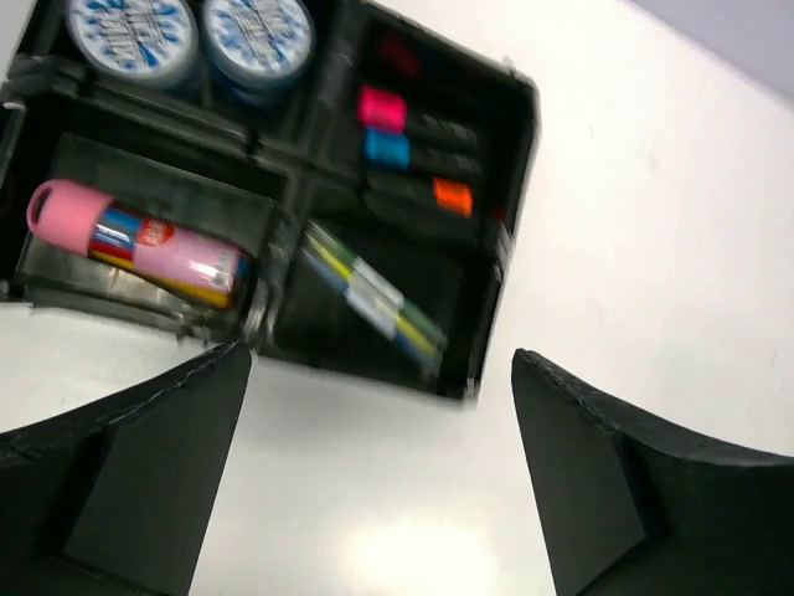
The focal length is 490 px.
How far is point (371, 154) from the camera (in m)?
0.37
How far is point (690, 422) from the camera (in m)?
0.51
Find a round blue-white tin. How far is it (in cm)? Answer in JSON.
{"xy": [261, 40], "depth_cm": 29.5}
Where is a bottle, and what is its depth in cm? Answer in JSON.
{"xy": [76, 217], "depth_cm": 28.8}
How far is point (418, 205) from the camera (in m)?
0.32
